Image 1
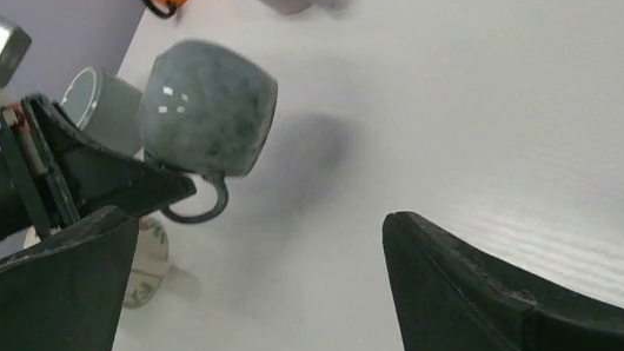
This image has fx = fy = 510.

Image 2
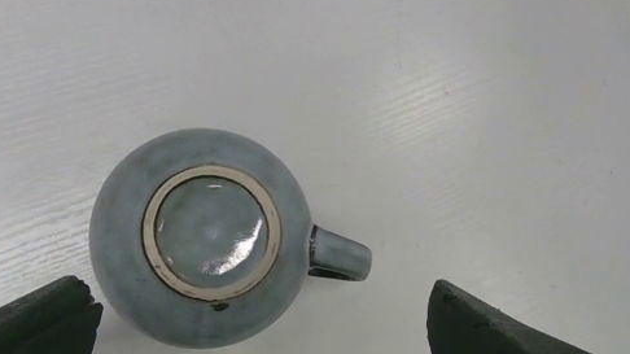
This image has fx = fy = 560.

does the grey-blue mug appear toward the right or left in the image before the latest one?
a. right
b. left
b
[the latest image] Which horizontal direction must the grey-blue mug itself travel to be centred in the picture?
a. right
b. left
a
